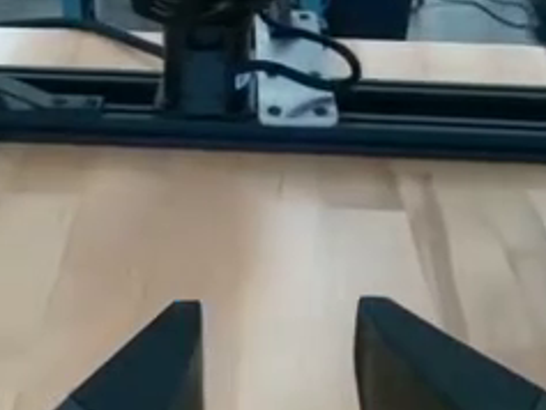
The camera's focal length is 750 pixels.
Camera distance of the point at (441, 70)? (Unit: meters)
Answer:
about 0.608 meters
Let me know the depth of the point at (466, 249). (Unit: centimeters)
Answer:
about 42.5 centimeters
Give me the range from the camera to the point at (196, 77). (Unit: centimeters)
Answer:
about 47.3 centimeters
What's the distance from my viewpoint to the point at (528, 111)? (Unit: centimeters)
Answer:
about 54.2 centimeters
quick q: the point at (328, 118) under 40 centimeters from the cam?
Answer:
nope
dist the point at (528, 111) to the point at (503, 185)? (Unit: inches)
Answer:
about 3.4 inches
